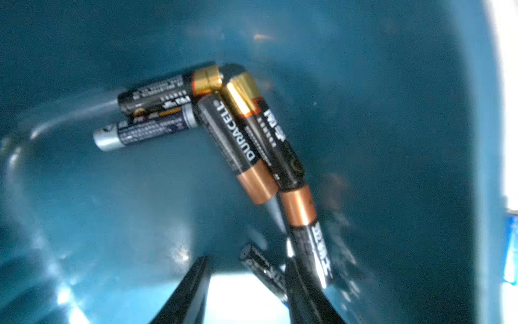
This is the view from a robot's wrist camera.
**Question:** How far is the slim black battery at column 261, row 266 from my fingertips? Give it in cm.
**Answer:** 0.5

